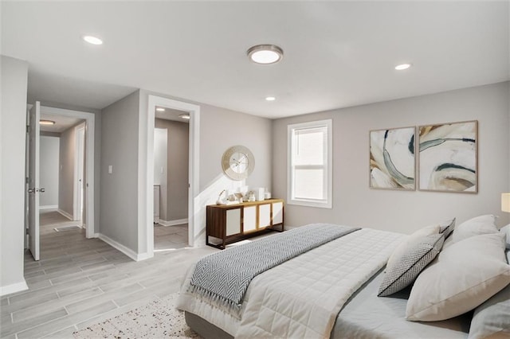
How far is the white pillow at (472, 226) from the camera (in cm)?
180.8
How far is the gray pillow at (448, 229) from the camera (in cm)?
202.9
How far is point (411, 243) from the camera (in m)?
1.613
